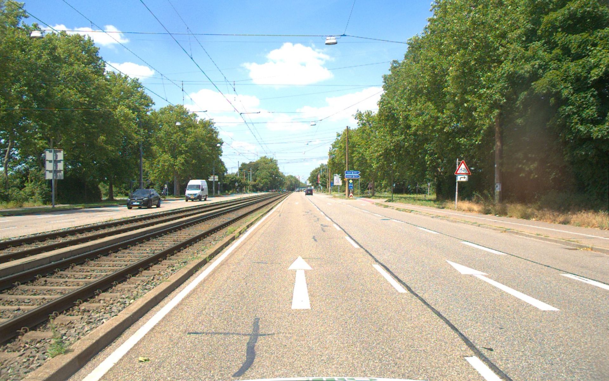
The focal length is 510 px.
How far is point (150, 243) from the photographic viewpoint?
1472cm

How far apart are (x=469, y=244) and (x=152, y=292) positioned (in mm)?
10624

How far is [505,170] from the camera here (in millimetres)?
30881

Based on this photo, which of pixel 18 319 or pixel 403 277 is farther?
pixel 403 277

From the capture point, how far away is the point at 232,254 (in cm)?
1206

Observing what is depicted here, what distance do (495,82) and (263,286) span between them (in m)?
19.5

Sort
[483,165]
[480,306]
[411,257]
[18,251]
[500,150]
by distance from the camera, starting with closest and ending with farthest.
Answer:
[480,306] < [411,257] < [18,251] < [500,150] < [483,165]

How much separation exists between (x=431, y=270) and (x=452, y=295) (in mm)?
2413

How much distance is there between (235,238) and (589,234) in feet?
38.8

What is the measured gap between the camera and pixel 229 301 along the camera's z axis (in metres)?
7.11

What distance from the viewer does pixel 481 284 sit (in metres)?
8.55

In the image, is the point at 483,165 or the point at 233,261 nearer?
the point at 233,261

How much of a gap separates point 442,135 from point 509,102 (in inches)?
489

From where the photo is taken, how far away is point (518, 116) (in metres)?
28.7

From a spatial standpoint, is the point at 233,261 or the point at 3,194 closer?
the point at 233,261

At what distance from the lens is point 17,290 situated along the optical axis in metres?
7.82

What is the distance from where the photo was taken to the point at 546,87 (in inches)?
805

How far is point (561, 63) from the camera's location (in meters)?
21.3

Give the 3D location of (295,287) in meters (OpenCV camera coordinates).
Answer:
(-0.22, 1.50, 8.03)

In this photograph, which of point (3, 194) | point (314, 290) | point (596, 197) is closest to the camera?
point (314, 290)

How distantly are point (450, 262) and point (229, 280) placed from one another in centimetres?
509

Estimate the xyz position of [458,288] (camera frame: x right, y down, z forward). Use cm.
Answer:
(240, 154, 822)

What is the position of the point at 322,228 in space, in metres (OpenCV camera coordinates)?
(0.49, 1.54, 20.04)
